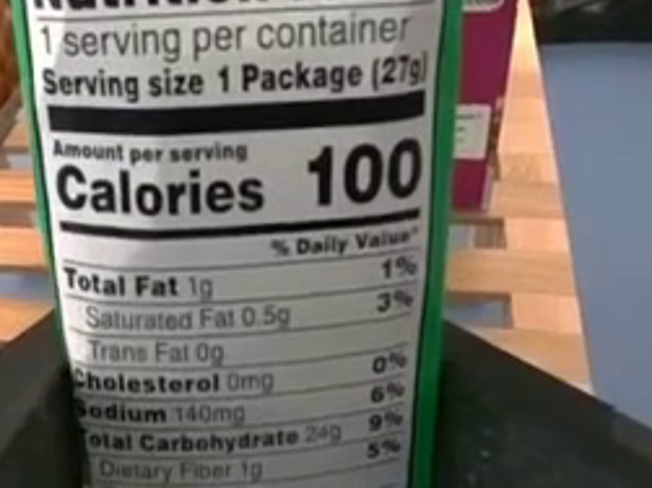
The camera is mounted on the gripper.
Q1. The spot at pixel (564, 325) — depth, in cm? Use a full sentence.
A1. Relative to the camera, the spot at pixel (564, 325) sits at a depth of 22.1 cm.

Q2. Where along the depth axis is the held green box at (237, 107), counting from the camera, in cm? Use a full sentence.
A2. The depth of the held green box at (237, 107) is 6.8 cm.

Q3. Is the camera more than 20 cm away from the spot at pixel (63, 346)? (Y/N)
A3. N.

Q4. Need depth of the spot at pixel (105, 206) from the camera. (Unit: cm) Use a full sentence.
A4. The distance between the lens and the spot at pixel (105, 206) is 7.0 cm.

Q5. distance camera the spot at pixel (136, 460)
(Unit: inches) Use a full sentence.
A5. The spot at pixel (136, 460) has a depth from the camera of 3.2 in.

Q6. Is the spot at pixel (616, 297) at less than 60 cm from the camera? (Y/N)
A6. Y.

